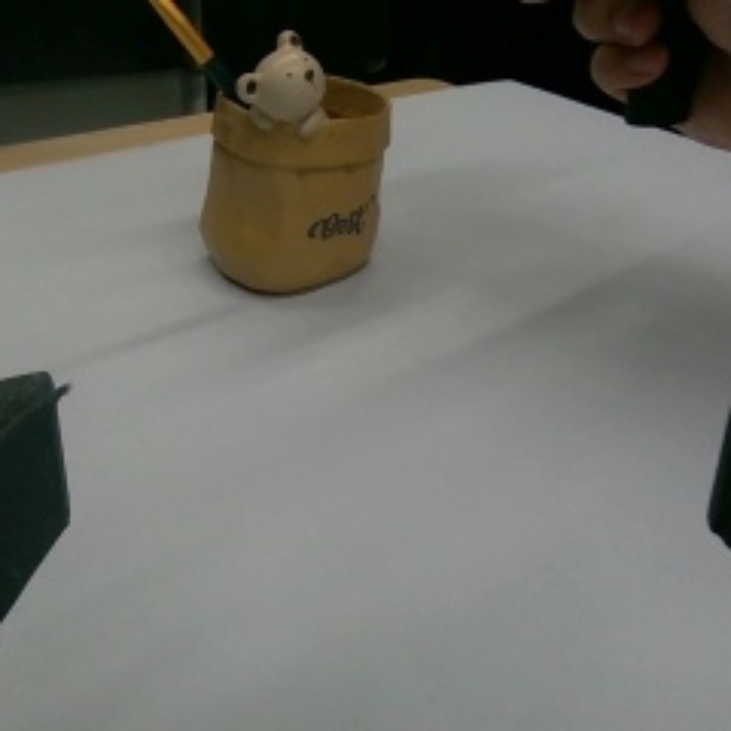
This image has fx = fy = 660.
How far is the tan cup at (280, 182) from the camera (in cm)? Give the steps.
Actual size ≈ 7.4 cm
Opposite edges: (213, 174), (379, 194)
Size in the image = sqrt((379 - 213)^2 + (194 - 174)^2) = 167 px
Depth = focal length * actual size / size in the image = 660 * 7.4 / 167 = 29.2 cm
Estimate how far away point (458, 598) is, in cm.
18.3
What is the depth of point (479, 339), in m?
0.28
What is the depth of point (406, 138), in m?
0.49
